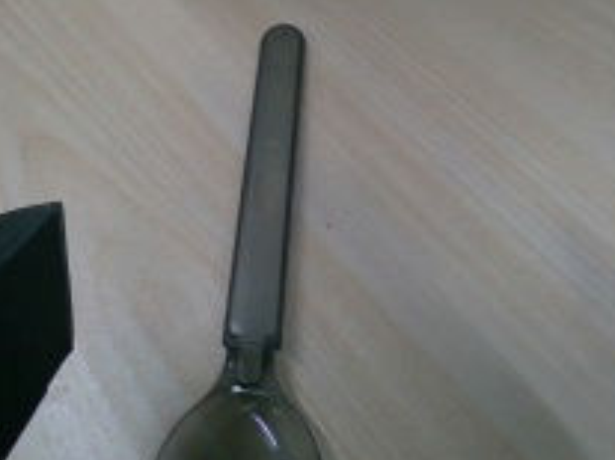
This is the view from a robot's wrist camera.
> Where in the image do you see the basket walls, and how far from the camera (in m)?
I don't see the basket walls anywhere in the frame.
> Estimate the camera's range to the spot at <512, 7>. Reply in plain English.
The z-distance from the camera to the spot at <512, 7> is 0.161 m.
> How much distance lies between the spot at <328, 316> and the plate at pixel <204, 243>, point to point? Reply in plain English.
This photo doesn't show any plate.
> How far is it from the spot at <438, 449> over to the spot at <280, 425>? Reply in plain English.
The distance from the spot at <438, 449> to the spot at <280, 425> is 0.028 m.
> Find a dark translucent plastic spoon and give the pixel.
<256, 319>
